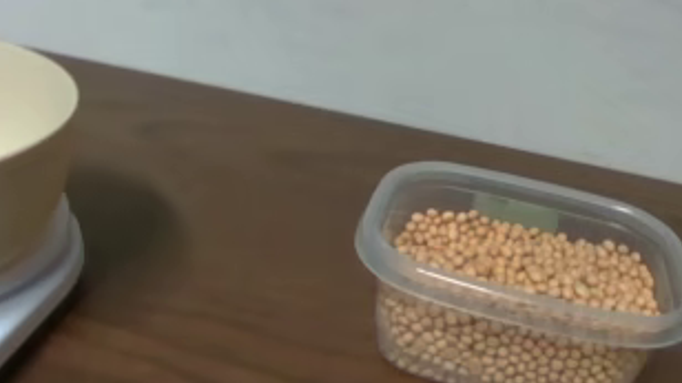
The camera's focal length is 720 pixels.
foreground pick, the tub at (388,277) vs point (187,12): The tub at (388,277)
